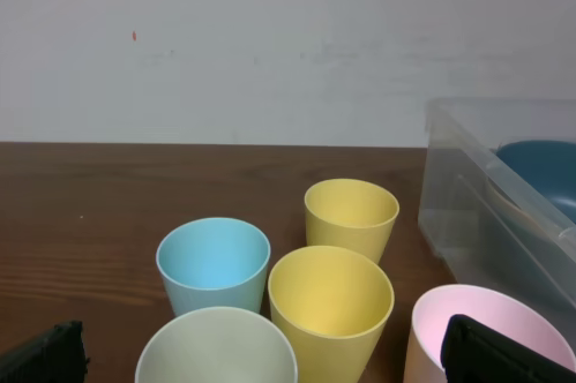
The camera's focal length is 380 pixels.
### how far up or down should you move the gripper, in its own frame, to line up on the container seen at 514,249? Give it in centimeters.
The gripper's vertical error to the container seen at 514,249, expressed in its own frame, is 6.2 cm down.

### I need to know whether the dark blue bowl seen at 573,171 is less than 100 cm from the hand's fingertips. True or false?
True.

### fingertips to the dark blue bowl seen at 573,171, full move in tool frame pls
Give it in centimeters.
Go 31.7 cm right, 6.1 cm down and 27.9 cm forward.

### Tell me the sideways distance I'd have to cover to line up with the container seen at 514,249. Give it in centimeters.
Probably 17.0 cm right.

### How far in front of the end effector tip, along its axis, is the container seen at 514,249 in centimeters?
Close to 13.6 cm.

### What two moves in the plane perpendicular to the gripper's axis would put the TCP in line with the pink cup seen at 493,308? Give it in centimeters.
To line the gripper up with the pink cup seen at 493,308 in its own frame, it should move 14.2 cm right and 8.1 cm down.

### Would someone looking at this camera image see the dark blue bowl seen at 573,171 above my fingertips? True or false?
True.

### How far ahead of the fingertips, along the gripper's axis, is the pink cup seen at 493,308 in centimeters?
10.2 cm or so.

